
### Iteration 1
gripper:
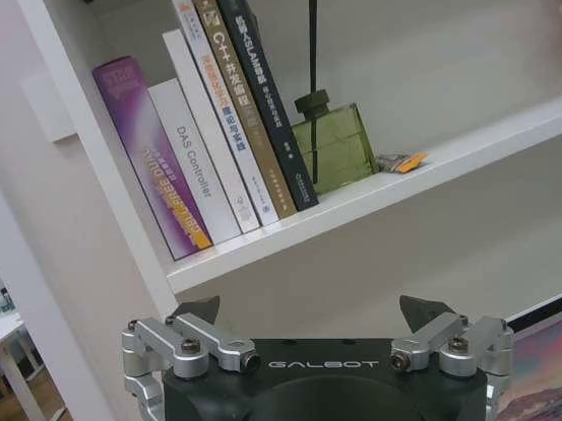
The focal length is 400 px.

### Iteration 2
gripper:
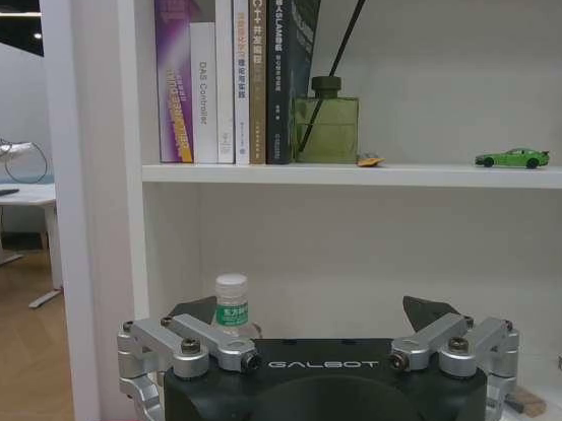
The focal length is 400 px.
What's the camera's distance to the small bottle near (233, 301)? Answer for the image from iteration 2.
0.491m.
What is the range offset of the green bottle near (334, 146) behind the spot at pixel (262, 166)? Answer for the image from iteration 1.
0.067m.
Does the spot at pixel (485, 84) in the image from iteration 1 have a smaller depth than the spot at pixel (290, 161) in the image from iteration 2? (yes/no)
No.
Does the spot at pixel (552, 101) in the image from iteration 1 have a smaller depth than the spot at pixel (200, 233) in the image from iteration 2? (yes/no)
Yes.
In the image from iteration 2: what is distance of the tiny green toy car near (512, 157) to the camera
0.482m.
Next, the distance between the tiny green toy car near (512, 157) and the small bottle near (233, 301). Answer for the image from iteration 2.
0.387m.
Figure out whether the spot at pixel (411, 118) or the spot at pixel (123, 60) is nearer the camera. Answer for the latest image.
The spot at pixel (123, 60).
